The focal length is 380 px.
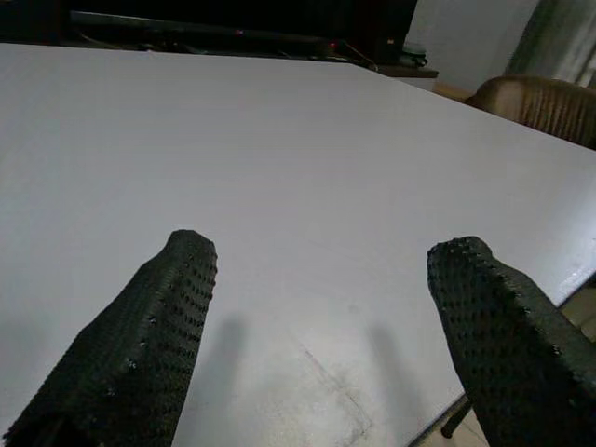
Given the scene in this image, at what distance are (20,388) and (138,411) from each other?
92mm

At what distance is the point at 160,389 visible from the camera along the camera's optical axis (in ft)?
0.216

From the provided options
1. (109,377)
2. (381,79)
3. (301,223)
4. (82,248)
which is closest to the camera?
(109,377)

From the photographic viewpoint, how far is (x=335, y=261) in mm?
214

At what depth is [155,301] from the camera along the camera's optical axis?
0.219ft

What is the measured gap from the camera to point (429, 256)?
105 mm

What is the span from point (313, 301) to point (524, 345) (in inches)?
4.89

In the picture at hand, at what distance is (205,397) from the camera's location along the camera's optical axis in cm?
13.3

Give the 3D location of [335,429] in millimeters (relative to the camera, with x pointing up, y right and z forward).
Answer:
(-73, 14, 131)

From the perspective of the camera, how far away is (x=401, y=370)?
0.518ft

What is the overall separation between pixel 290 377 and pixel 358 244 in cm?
10.6

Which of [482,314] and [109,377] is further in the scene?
[482,314]

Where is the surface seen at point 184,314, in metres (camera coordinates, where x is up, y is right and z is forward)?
(-0.019, -0.023, 0.077)

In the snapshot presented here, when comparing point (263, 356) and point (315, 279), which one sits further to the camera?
point (315, 279)

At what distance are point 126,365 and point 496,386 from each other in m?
0.066

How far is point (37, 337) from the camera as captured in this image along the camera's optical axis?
5.48 inches

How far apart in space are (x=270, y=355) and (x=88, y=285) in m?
0.085

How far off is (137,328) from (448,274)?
7.0cm

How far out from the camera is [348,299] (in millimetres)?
189

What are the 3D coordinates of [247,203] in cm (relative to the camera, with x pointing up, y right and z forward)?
(1.0, -3.3, 25.1)

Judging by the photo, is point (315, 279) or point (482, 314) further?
point (315, 279)

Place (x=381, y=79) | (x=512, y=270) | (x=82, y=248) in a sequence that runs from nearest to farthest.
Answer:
(x=512, y=270)
(x=82, y=248)
(x=381, y=79)

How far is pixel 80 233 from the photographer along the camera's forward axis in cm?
19.5
